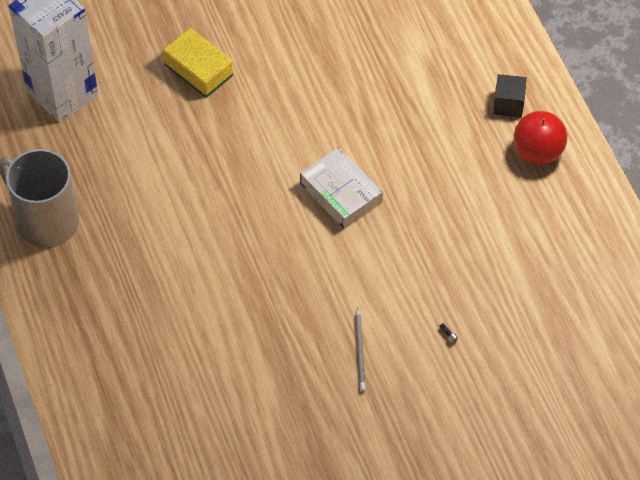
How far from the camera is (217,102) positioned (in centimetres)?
273.2

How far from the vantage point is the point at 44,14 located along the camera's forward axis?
2563mm

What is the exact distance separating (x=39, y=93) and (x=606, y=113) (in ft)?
4.142

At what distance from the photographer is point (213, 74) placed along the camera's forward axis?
2.712 m

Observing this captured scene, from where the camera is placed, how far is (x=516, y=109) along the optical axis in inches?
106.57

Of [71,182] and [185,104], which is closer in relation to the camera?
[71,182]

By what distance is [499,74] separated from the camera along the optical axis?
2.710 metres

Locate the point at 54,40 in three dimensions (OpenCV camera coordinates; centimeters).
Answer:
(-35.2, -26.5, 256.8)

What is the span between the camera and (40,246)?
8.543 feet

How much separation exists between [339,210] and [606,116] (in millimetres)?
1094

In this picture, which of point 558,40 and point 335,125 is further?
point 558,40

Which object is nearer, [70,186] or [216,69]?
[70,186]

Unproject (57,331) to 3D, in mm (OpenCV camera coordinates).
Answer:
(-345, 120, 2539)

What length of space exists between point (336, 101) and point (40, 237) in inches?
18.34

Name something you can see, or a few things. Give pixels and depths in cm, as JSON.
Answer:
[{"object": "pen", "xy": [360, 352], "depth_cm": 251.8}, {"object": "mug", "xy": [38, 185], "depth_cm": 261.9}]

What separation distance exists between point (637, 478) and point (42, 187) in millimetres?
881

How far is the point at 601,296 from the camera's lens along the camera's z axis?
8.437 ft

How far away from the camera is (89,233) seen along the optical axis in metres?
2.618
